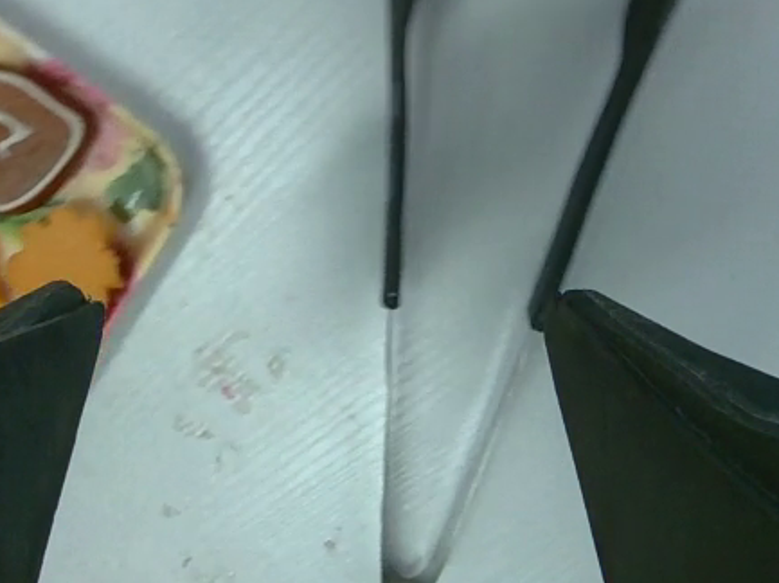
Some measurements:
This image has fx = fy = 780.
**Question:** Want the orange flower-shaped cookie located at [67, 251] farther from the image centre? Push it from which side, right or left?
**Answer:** right

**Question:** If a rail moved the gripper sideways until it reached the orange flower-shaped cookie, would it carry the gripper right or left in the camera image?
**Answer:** left

